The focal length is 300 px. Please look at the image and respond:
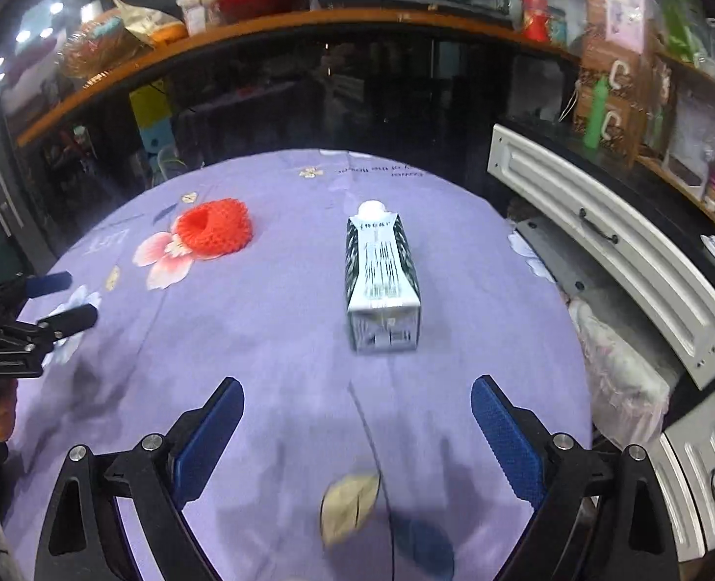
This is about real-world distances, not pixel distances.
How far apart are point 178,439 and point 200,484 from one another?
0.049ft

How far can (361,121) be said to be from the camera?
5.148 feet

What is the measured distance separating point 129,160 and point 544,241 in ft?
4.512

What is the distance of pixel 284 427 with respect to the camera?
177 mm

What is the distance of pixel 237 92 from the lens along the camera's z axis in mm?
1335

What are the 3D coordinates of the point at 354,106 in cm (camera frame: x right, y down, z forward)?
(-1.6, -112.9, 160.6)

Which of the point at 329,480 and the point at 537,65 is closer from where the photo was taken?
the point at 329,480

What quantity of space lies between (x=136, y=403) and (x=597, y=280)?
0.923m

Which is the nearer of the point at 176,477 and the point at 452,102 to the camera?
the point at 176,477

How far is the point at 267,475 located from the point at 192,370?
106 mm

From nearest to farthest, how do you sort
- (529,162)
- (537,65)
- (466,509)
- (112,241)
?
(466,509)
(112,241)
(529,162)
(537,65)

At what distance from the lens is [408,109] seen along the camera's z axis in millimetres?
1327

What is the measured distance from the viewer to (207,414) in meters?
0.082

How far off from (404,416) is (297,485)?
8.0 centimetres

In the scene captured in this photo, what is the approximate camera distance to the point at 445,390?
18.9cm

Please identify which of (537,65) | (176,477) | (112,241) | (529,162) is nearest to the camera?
(176,477)

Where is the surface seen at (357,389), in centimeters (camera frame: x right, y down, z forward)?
(0.0, 6.6, 19.5)

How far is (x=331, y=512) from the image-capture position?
0.138 m

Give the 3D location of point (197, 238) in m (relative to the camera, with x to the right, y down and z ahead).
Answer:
(-0.174, -0.058, 0.292)

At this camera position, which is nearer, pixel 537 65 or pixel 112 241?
pixel 112 241

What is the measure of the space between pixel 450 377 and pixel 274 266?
0.191m

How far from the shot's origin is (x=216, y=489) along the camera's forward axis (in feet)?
0.475

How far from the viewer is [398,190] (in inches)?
14.79
